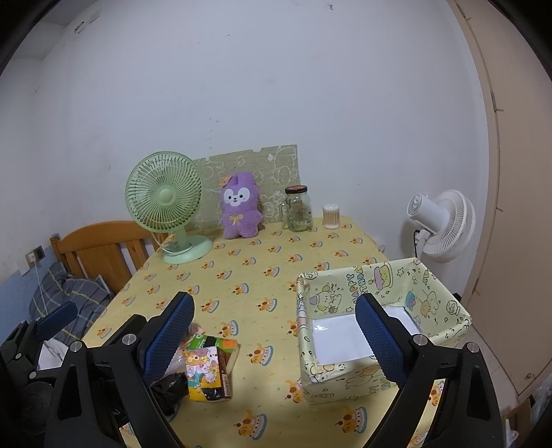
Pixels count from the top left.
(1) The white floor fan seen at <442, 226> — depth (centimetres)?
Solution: The depth is 58.0 centimetres.
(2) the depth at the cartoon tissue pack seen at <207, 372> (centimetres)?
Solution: Somewhere near 21.5 centimetres.
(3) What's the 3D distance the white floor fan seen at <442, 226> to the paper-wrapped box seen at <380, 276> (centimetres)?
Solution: It comes to 54.0 centimetres.
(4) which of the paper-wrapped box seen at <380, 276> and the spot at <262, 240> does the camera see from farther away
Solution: The spot at <262, 240> is more distant.
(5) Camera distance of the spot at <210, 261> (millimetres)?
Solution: Somewhere near 572 millimetres.
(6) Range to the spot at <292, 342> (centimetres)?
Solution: Close to 29.3 centimetres.
